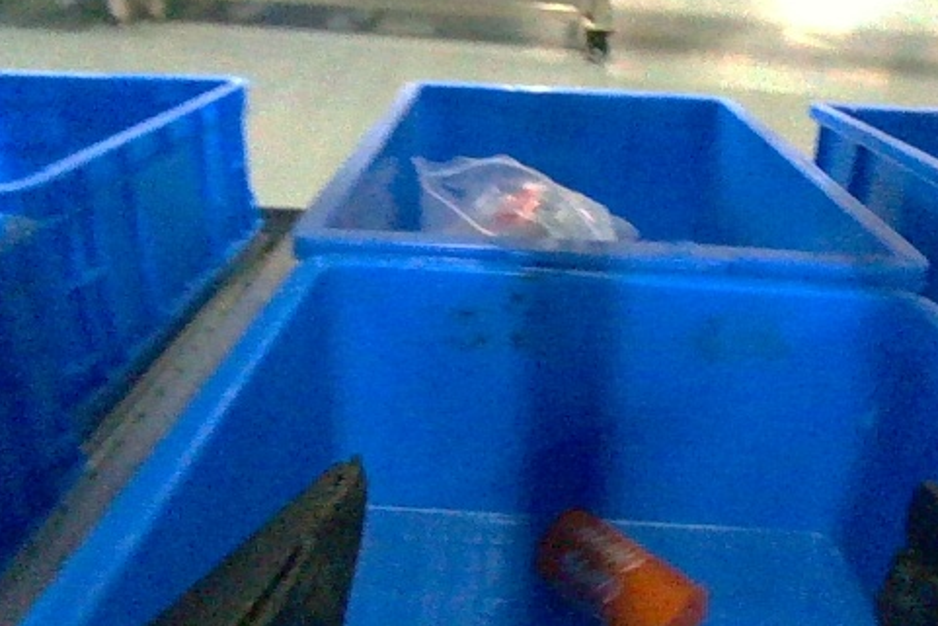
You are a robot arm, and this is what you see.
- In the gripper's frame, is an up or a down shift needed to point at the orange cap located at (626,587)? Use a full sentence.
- In the end effector's frame, the vertical direction toward the orange cap located at (626,587) is down.
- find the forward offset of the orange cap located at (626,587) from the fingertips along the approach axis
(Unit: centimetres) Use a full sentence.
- Along the gripper's pointing direction, the orange cap located at (626,587) lies ahead of the fingertips by 19 cm.
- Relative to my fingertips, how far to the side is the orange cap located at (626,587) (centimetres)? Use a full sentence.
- The side offset from the fingertips to the orange cap located at (626,587) works out to 4 cm right.
